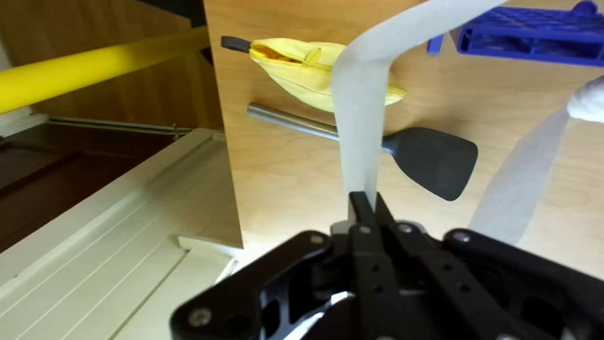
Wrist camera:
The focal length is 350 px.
distance from camera to the surface at x=111, y=191? Measure in mm. 1076 mm
Distance of the surface at x=311, y=205 from camera < 400 mm? Write 1 for yes and 0 for no. 0
What distance separates the blue rack at x=533, y=40 from the paper at x=363, y=108? Measure in mm. 119 mm
